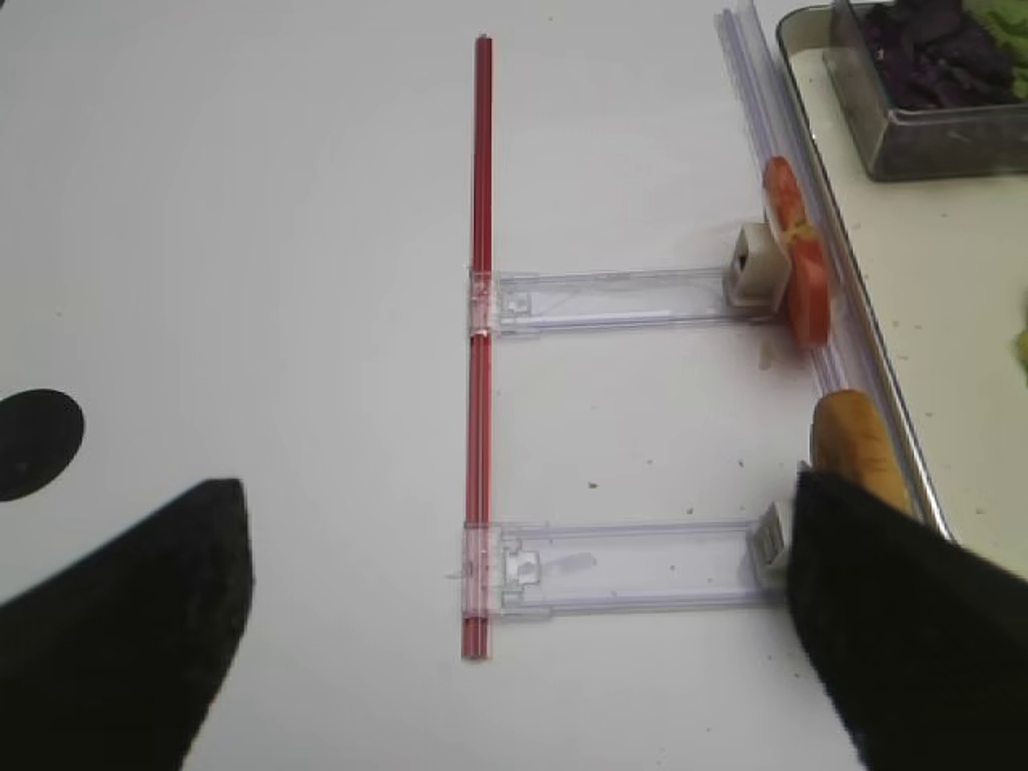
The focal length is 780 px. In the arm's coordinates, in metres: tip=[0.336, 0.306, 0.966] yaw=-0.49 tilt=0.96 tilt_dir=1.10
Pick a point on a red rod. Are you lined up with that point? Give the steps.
Red rod: at (479, 394)
Going straight down, the gripper lands at: (531, 735)
Offset right in the picture ≈ -0.022 m
Offset up in the picture ≈ 0.148 m
Picture right, in the arm's axes = (cos(yaw), sin(yaw)) = (cos(-0.49), sin(-0.49)) = (0.882, -0.471)
Picture up, in the arm's axes = (-sin(yaw), cos(yaw)) = (0.471, 0.882)
Move = offset right × picture right + offset up × picture up = -0.022 × (0.882, -0.471) + 0.148 × (0.471, 0.882) = (0.050, 0.141) m
New position = tip + move = (0.336, 0.306) + (0.050, 0.141) = (0.386, 0.447) m
Length of the move = √(0.050² + 0.141²) = 0.150 m
Lined up (within 0.02 m)? 0.150 ≥ 0.02, so no
